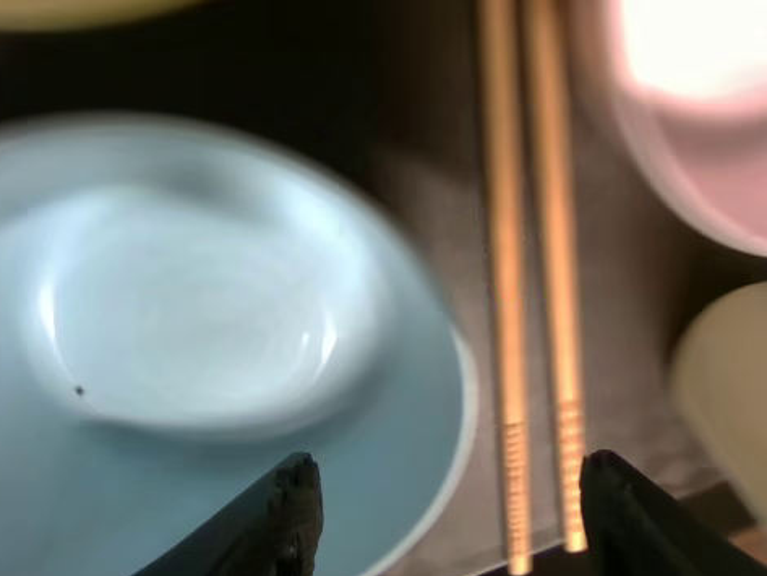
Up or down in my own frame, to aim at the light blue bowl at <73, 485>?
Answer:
Down.
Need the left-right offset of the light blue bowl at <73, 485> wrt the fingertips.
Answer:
9.4 cm to the left.
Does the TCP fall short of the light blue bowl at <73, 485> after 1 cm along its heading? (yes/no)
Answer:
Yes.
